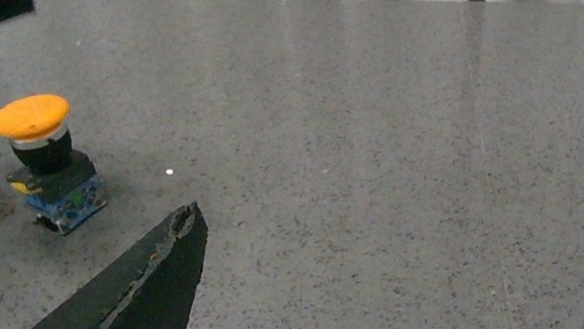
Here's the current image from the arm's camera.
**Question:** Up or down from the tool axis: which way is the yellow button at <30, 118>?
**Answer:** Go down.

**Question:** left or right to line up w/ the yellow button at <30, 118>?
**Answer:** Pretty sure it's left.

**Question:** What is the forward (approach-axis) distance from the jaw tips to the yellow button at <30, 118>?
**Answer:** 17.1 cm from the fingertips.

